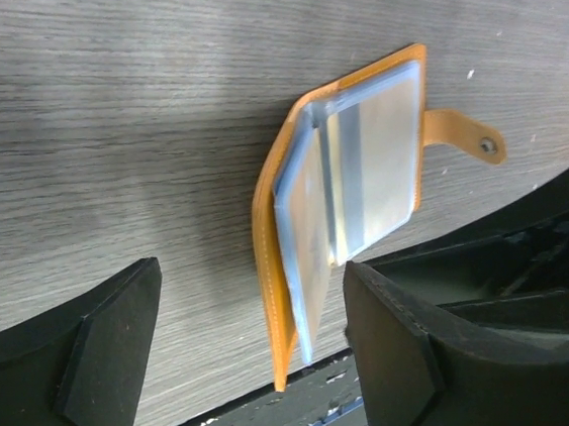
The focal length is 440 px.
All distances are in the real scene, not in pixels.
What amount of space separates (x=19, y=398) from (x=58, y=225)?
10.0 cm

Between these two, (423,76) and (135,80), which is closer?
(135,80)

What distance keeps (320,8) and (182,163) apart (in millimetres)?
85

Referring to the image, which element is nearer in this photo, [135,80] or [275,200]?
[135,80]

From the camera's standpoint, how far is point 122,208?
0.160 meters

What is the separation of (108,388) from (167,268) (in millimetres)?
91

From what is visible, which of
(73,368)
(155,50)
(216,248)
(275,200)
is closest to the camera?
(73,368)

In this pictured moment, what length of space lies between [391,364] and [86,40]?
124 mm

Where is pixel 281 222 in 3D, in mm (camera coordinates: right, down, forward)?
(-1, 4, 167)

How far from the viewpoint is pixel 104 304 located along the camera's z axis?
0.315 feet

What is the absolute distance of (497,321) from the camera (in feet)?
0.482

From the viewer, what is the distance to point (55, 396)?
2.75 inches

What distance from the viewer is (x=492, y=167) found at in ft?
1.095

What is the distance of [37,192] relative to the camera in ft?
0.454

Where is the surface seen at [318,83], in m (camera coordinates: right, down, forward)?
(0.015, -0.057, 0.194)

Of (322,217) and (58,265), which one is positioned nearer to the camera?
(58,265)

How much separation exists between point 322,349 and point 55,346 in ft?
0.793

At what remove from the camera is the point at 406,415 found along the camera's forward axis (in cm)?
8.7

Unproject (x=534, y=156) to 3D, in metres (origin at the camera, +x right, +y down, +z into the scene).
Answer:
(0.205, -0.046, 0.371)

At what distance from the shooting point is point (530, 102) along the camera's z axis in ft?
1.069

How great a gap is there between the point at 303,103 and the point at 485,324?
0.363 ft

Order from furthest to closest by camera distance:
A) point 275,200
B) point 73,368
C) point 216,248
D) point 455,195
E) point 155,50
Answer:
point 455,195 > point 216,248 > point 275,200 > point 155,50 > point 73,368

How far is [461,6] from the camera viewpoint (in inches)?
9.18
